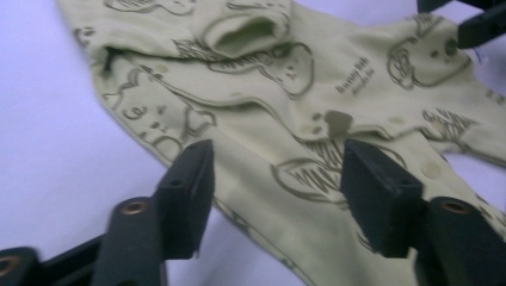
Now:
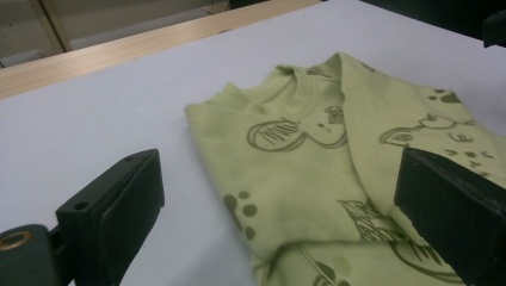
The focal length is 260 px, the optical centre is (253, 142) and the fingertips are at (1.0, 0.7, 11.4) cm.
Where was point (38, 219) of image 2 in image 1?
out of view
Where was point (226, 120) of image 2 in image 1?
out of view
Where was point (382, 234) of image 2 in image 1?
[197, 53]
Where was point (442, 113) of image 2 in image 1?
out of view
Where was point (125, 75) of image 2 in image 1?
out of view
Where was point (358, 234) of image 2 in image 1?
[178, 52]
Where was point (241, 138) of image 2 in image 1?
[99, 2]
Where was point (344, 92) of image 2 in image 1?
out of view
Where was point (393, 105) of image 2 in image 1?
out of view
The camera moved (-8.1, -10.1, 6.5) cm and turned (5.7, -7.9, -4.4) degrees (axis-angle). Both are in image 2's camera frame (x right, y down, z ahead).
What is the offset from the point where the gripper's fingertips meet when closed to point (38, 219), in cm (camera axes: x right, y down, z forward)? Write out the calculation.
Match in image 1: out of view, so can't triangulate
Depth by eye ≈ 14.5 cm
Right of the camera ≈ -12.1 cm
Down from the camera ≈ 4.4 cm
Offset = (right, down, depth) - fingertips = (-12.1, 4.4, 14.5) - (1.0, 0.7, 11.4) = (-13.1, 3.7, 3.1) cm
Would closing now pinch that exact spot? no
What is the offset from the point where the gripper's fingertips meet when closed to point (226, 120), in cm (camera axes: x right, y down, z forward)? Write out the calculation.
Match in image 1: out of view, so can't triangulate
Depth by eye ≈ 18.9 cm
Right of the camera = (x - centre x) · depth / focal length = (226 - 253) · 18.9 / 260 = -2.0 cm
Down from the camera = (y - centre y) · depth / focal length = (120 - 142) · 18.9 / 260 = -1.6 cm
Offset = (right, down, depth) - fingertips = (-2.0, -1.6, 18.9) - (1.0, 0.7, 11.4) = (-3.0, -2.3, 7.5) cm
Would closing now pinch that exact spot? no
